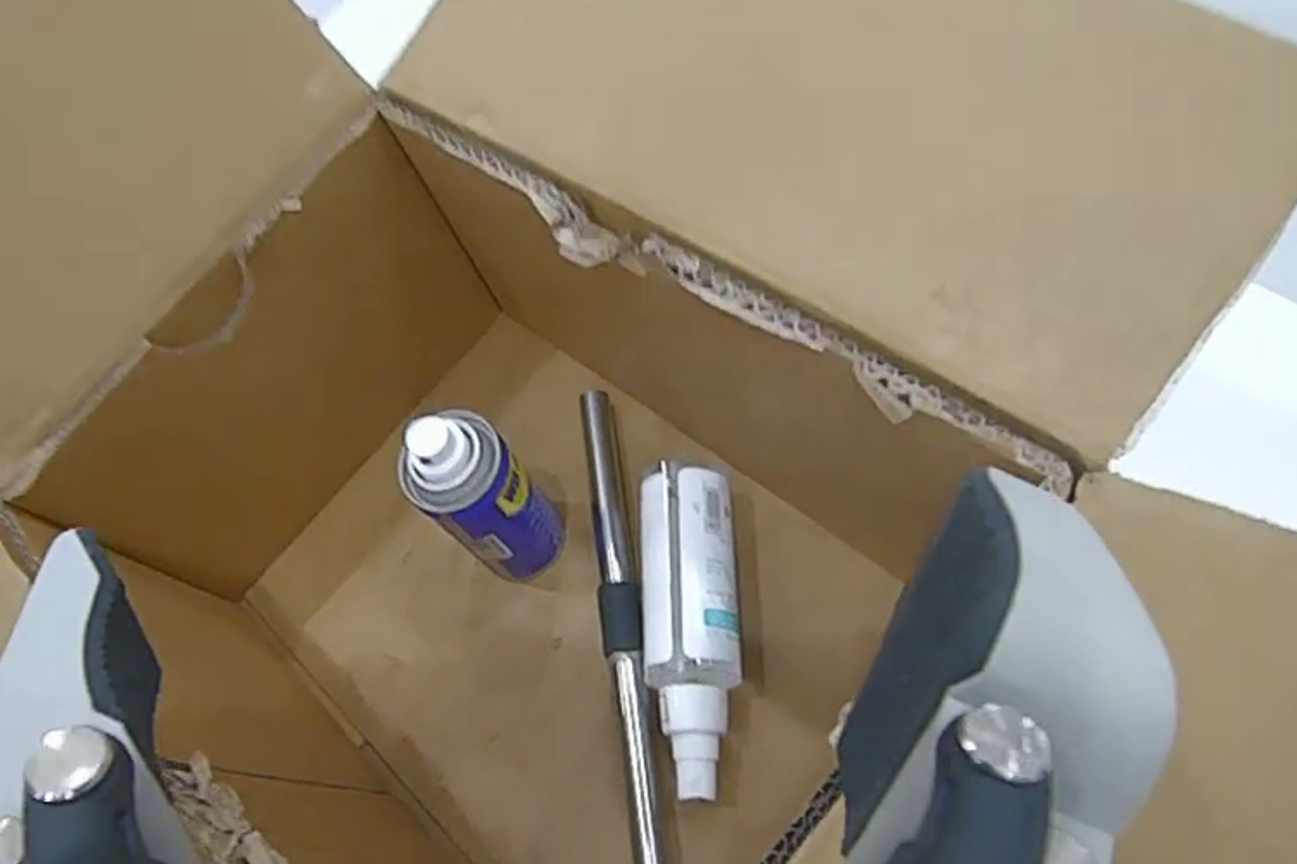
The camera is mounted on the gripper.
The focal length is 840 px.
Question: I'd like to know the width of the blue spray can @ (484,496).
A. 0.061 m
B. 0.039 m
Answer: B.

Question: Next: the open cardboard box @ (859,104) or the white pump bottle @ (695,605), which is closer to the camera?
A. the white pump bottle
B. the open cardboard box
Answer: B.

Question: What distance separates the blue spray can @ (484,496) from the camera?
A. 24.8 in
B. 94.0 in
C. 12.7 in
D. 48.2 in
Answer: C.

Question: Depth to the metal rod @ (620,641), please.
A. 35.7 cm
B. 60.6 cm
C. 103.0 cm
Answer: A.

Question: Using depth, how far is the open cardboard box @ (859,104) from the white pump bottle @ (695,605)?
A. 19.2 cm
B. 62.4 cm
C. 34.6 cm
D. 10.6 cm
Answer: A.

